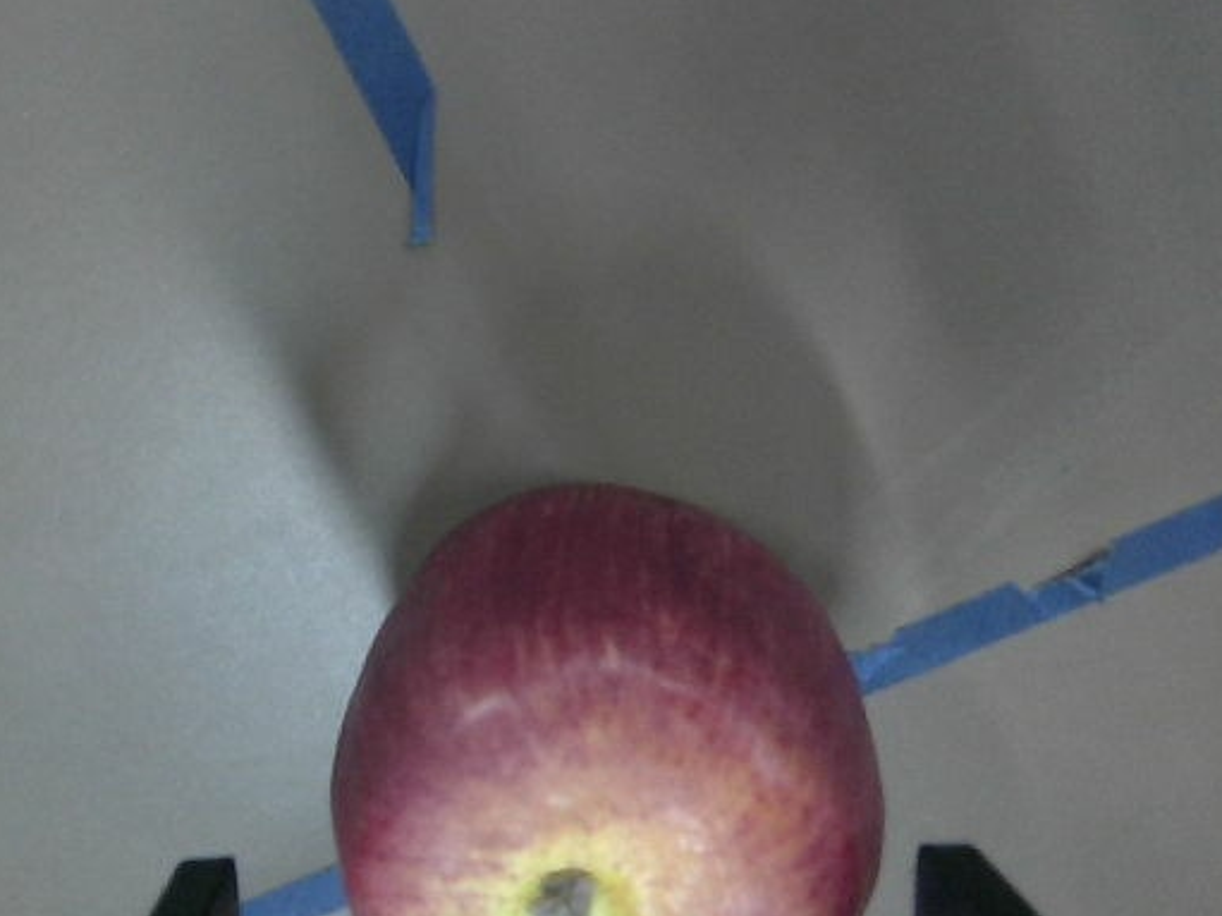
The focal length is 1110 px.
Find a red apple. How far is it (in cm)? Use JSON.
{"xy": [608, 788], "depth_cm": 12.6}
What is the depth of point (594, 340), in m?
0.17
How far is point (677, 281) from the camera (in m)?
0.17
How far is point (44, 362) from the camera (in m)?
0.18
